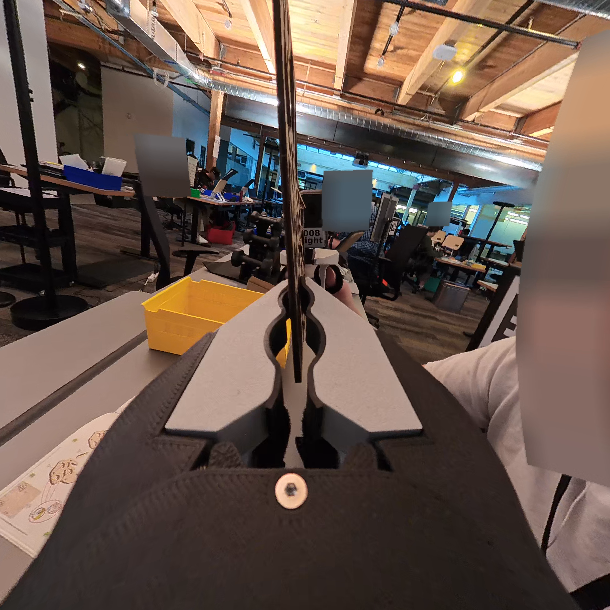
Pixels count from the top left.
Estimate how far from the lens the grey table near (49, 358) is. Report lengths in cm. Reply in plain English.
The distance from the camera to the grey table near (49, 358) is 45.5 centimeters.

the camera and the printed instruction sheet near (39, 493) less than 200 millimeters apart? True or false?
false

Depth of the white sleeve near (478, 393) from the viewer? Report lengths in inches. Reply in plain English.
The white sleeve near (478, 393) sits 15.8 inches from the camera.

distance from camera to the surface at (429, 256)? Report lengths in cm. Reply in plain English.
In this image, the depth of the surface at (429, 256) is roughly 427.6 centimeters.

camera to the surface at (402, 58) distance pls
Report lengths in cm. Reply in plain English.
The camera sees the surface at (402, 58) at a depth of 429.6 centimeters.

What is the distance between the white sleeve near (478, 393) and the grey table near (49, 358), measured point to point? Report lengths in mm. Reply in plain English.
The segment joining the white sleeve near (478, 393) and the grey table near (49, 358) has a length of 702 millimeters.

